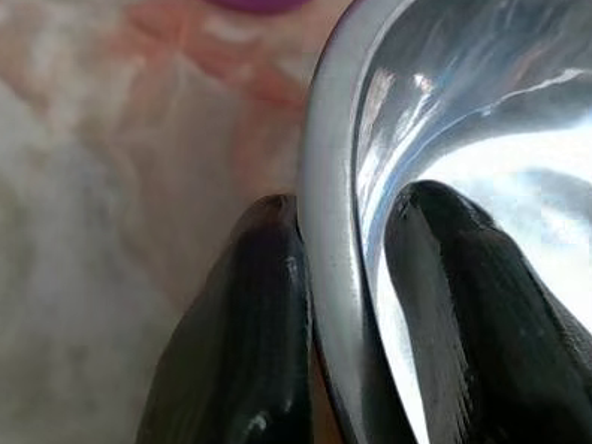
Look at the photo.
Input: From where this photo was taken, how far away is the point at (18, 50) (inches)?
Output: 5.2 inches
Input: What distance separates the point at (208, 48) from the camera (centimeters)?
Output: 15.1 centimeters
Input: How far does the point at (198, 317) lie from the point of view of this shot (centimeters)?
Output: 7.2 centimeters
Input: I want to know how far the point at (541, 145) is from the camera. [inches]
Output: 6.6 inches
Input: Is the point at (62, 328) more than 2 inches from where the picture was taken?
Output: yes
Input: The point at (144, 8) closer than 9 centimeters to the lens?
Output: no
